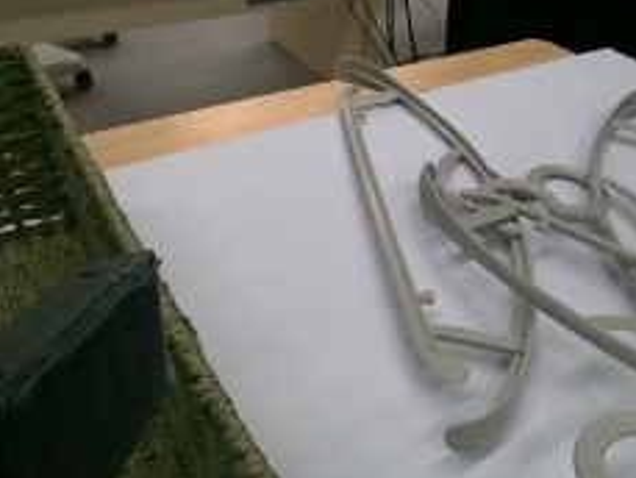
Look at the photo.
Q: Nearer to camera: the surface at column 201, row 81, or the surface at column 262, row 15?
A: The surface at column 201, row 81.
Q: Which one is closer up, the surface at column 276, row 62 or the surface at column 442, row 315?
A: The surface at column 442, row 315.
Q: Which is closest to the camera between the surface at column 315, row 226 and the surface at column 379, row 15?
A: The surface at column 315, row 226.
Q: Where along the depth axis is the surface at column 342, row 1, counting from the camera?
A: 1.78 meters.
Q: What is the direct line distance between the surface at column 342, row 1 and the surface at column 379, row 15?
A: 0.12 meters.
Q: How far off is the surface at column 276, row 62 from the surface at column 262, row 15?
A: 0.44 meters.
